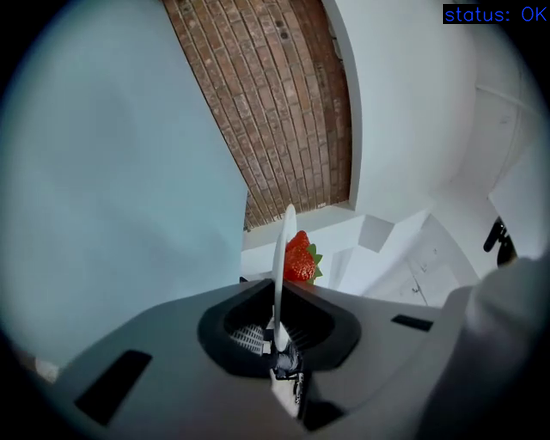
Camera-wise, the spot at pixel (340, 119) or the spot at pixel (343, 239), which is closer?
the spot at pixel (340, 119)
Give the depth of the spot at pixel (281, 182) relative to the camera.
around 65.5 centimeters
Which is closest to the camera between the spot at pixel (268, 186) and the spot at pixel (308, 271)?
the spot at pixel (308, 271)
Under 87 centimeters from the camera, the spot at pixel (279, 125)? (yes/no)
yes
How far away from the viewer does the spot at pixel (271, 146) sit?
around 51.5 centimeters
